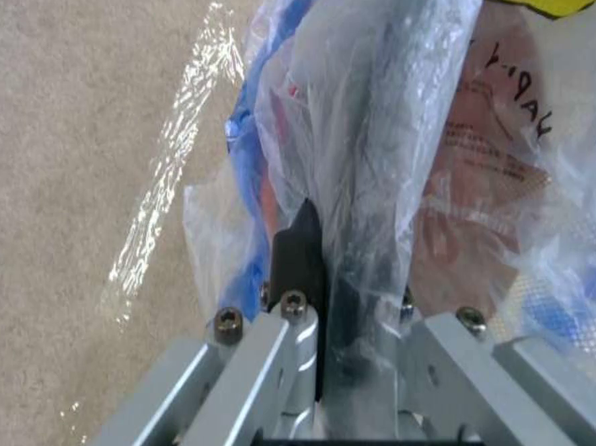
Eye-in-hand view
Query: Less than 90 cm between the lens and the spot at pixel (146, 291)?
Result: yes
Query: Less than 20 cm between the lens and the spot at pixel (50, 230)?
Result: no
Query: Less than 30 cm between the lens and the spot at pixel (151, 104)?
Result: no
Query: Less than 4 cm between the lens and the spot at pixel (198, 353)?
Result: no
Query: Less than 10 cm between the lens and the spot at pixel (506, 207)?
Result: no
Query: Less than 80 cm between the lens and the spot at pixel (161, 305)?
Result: yes
